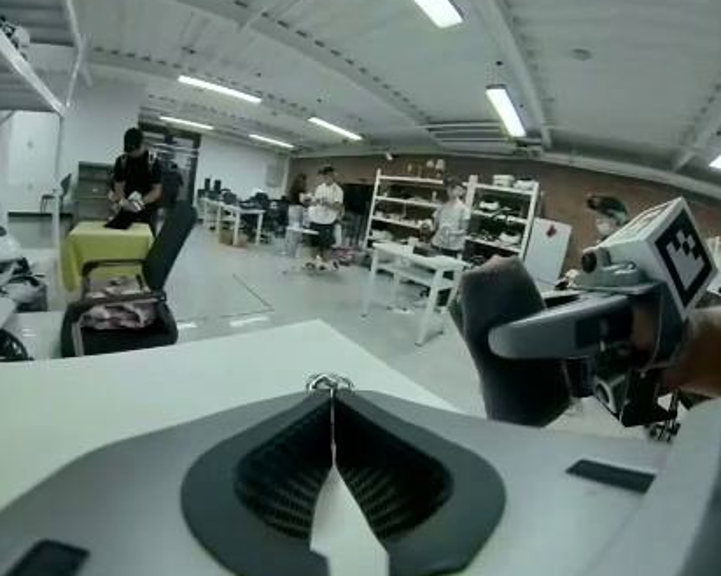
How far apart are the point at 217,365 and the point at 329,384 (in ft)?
0.967

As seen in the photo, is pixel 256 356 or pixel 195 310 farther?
pixel 195 310

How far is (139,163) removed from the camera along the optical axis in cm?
169.2

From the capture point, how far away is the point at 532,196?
3343 mm

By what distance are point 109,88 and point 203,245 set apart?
343.1 cm

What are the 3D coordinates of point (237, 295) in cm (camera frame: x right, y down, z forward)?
(-131.9, 9.4, 265.9)

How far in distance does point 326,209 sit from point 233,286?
175.2cm

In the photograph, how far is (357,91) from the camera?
3.307 metres

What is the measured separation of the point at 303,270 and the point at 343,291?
0.871 meters

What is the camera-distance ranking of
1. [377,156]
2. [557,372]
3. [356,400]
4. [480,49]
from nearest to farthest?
[356,400]
[557,372]
[480,49]
[377,156]

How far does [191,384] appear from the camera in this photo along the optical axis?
0.380m

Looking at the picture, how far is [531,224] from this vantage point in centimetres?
347.5

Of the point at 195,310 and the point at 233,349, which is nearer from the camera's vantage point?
the point at 233,349

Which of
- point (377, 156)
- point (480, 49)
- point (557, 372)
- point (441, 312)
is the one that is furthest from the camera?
point (377, 156)

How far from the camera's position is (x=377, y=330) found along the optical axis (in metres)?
2.593

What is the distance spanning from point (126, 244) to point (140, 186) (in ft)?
2.422

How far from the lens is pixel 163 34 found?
5.703ft

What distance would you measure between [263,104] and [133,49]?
7.415 ft

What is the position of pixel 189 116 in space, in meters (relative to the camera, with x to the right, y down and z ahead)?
(-3.411, -3.454, 4.020)

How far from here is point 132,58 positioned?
6.733 feet

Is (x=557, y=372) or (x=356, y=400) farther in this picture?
(x=557, y=372)

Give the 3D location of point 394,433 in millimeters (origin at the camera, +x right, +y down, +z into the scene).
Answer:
(11, 44, 77)

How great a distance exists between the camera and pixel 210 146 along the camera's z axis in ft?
14.800
